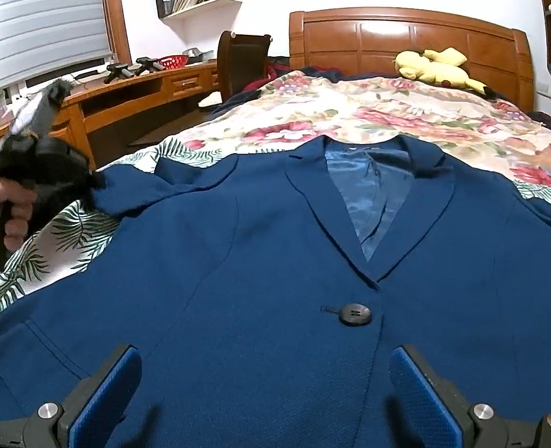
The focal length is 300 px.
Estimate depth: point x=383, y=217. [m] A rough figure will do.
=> Roughly 0.29 m from the viewpoint.
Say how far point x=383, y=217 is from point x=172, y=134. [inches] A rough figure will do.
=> About 46 in.
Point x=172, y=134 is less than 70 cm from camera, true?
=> No.
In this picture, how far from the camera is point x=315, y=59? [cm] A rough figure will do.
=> The depth is 158 cm.
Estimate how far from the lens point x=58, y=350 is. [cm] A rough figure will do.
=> Maybe 14 cm.
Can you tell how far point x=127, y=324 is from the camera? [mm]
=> About 168 mm from the camera.
